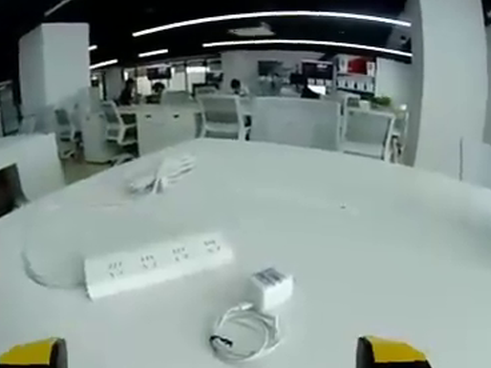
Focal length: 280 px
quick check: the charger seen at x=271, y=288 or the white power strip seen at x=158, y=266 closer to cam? The charger.
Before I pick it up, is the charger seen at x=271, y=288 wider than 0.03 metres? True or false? True.
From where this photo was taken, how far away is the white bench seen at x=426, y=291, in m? 0.306 metres.
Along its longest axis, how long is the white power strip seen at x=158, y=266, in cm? 20.4 centimetres.
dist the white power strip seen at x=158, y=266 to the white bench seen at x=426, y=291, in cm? 37.8 centimetres.
